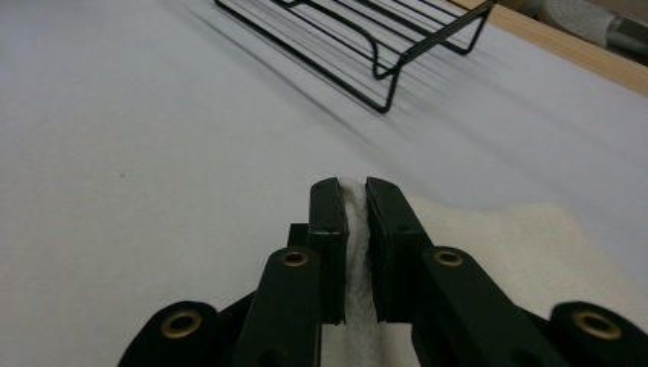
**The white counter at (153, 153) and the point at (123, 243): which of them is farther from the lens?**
I think the white counter at (153, 153).

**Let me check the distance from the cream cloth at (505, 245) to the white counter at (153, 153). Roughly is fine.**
It comes to 8 inches.

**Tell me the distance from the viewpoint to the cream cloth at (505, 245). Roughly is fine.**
Roughly 6 inches from the viewpoint.

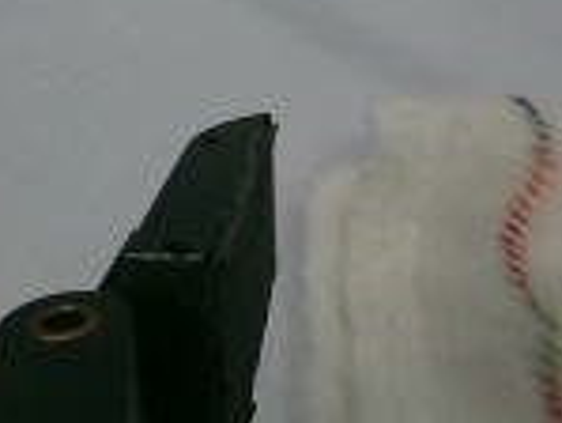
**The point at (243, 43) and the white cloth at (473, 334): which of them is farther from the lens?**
I think the point at (243, 43).

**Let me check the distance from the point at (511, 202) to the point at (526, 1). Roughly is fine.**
It comes to 2 inches.

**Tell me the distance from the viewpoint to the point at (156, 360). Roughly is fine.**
Roughly 3 inches from the viewpoint.

